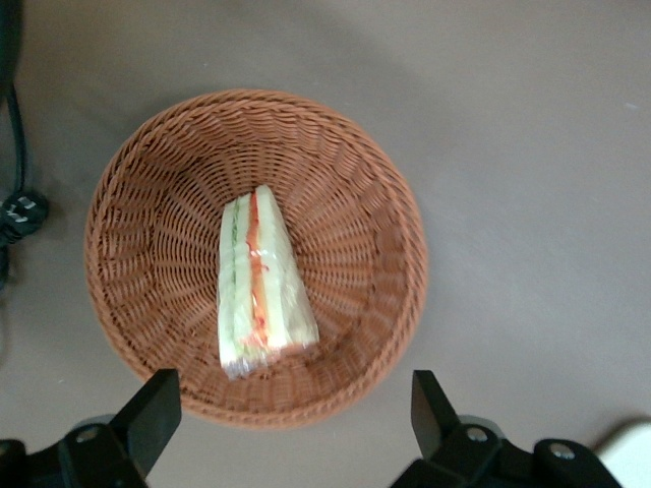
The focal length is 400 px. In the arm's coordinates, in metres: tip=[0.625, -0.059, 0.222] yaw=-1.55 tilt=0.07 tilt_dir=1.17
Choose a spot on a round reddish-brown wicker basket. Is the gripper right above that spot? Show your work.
Round reddish-brown wicker basket: at (214, 146)
Going straight down, the gripper lands at: (328, 275)
Error right in the image ≈ -0.102 m
Error up in the image ≈ 0.118 m
Image right, in the arm's axes = (cos(yaw), sin(yaw)) = (cos(-1.55), sin(-1.55)) = (0.021, -1.000)
Image up, in the arm's axes = (-sin(yaw), cos(yaw)) = (1.000, 0.021)
Move = error right × image right + error up × image up = -0.102 × (0.021, -1.000) + 0.118 × (1.000, 0.021) = (0.116, 0.104) m
Goal = tip + move = (0.625, -0.059) + (0.116, 0.104) = (0.741, 0.045) m
Length of the move = √(0.116² + 0.104²) = 0.156 m
Lined up (within 0.02 m)? 0.156 ≥ 0.02, so no
